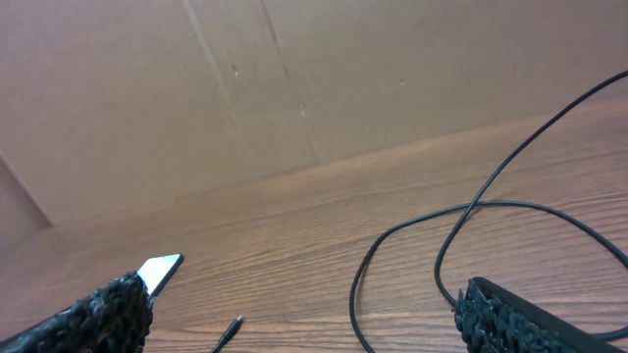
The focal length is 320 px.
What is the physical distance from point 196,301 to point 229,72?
41.1 cm

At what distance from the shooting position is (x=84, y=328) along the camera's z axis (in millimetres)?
67

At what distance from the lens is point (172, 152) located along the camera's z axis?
0.713 m

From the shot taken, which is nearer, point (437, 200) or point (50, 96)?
point (437, 200)

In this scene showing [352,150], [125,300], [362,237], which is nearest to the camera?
[125,300]

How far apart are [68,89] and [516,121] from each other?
895mm

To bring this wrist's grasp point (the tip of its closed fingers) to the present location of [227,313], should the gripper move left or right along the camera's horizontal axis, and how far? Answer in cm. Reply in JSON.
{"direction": "left", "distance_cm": 9.7}

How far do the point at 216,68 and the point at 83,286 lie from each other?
450 millimetres

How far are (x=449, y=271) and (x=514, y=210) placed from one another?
113mm

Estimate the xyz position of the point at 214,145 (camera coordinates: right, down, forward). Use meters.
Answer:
(-0.207, -0.063, 0.684)

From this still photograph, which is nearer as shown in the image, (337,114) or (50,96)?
(337,114)

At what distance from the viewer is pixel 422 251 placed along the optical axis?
346 millimetres

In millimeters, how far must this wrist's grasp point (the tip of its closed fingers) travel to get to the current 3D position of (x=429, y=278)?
255

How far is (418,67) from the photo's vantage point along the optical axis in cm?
53.4

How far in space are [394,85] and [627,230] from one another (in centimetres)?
36.8

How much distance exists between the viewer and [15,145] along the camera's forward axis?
0.796 meters

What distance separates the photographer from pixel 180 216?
66.3cm

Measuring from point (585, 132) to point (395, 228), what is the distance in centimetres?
30.3

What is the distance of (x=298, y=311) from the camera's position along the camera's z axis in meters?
0.332

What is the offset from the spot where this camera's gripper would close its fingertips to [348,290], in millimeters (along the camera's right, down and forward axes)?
(40, 87, 239)

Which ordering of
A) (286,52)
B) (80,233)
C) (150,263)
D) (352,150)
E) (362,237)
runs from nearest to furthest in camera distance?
(362,237) < (150,263) < (286,52) < (352,150) < (80,233)

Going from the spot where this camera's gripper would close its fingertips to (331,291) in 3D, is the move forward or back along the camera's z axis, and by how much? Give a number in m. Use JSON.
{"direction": "forward", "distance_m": 0.246}

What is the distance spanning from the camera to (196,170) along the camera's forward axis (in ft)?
2.365

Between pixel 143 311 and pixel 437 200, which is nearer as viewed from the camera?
pixel 143 311

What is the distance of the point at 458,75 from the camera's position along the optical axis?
528mm

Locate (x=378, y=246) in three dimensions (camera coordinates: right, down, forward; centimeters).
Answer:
(8.0, 8.5, 37.8)

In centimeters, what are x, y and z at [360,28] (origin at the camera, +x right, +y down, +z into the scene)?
(8.2, -24.3, 52.6)
